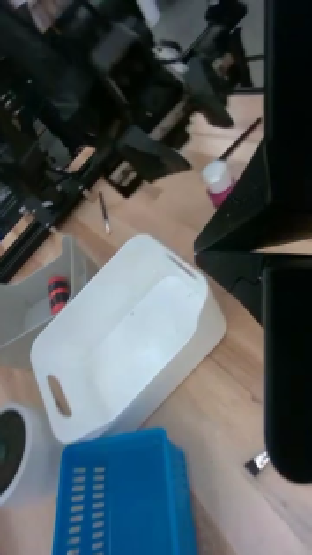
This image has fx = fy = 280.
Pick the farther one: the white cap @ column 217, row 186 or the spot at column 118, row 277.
the spot at column 118, row 277
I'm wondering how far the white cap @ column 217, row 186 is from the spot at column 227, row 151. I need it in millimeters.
roughly 198mm
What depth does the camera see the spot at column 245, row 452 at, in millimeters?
roughly 240mm
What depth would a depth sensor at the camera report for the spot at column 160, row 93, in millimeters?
roughly 280mm
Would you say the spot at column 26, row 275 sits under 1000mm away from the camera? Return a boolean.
true
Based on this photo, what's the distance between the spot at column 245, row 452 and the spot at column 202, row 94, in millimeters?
roughly 320mm
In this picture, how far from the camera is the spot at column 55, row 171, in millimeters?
roughly 619mm
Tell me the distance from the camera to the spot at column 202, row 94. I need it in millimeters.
roughly 255mm
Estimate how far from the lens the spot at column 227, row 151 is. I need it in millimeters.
roughly 450mm
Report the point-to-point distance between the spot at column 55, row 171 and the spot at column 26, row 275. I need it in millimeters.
roughly 238mm
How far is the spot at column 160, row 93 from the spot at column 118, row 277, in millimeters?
roughly 203mm
